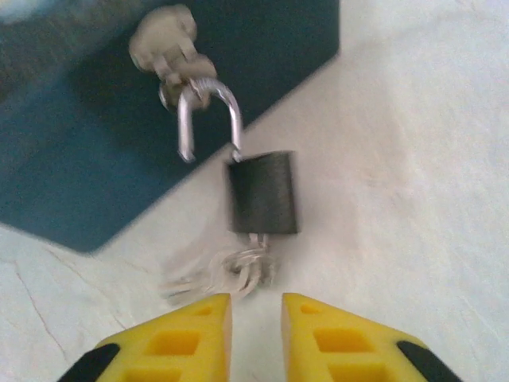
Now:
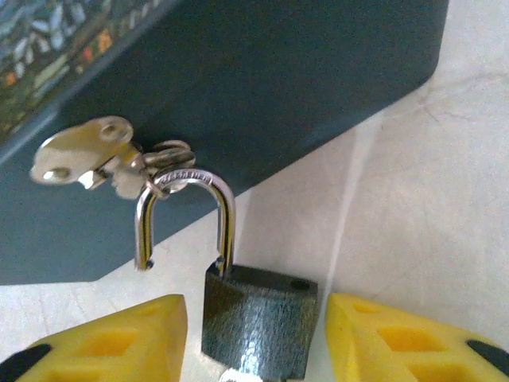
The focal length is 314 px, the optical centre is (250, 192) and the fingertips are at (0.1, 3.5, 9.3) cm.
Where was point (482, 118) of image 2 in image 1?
[368, 77]
